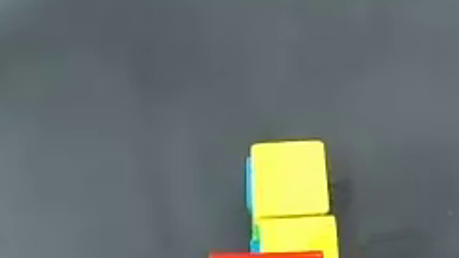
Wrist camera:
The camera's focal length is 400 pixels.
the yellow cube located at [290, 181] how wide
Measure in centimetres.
3.0 centimetres.
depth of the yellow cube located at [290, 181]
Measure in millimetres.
157 millimetres.
